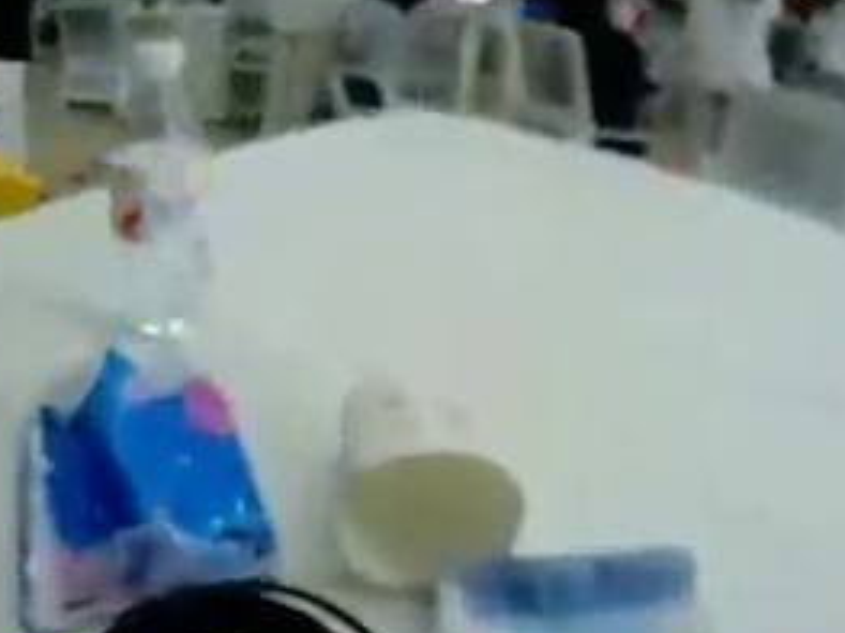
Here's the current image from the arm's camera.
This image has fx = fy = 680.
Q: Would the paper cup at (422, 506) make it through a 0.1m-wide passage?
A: yes
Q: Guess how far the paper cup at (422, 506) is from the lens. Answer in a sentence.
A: The distance between the lens and the paper cup at (422, 506) is 0.244m.
